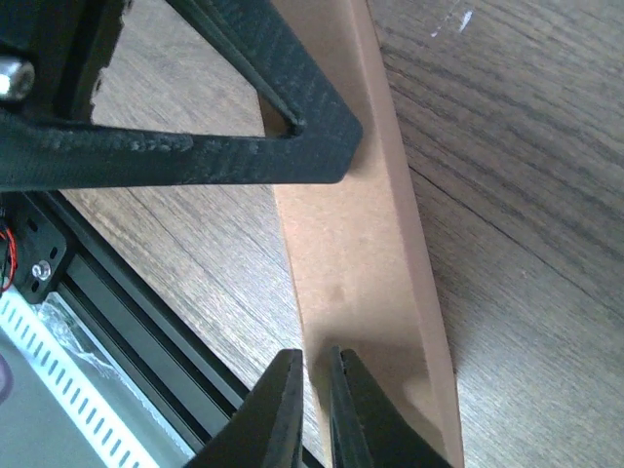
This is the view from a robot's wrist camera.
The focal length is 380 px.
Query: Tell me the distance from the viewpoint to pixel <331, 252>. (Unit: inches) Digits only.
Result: 4.1
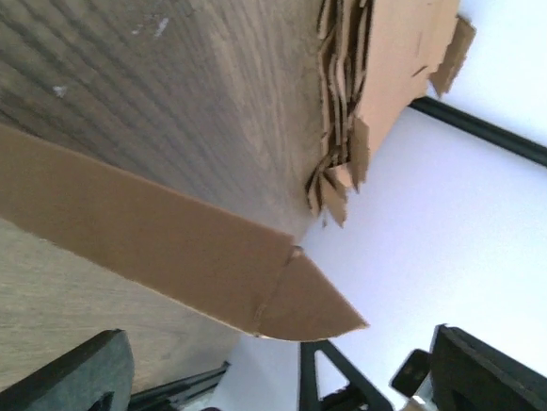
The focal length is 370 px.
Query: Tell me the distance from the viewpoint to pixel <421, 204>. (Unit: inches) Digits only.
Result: 31.9
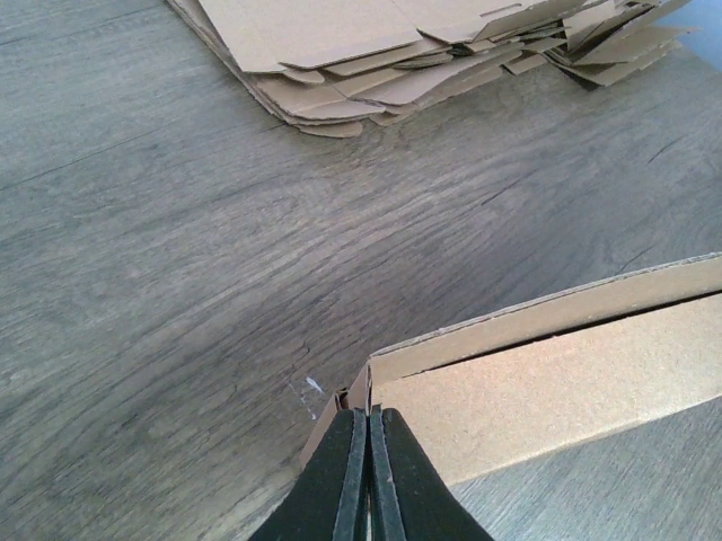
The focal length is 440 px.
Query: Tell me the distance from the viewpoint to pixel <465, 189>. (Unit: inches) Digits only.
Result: 13.6
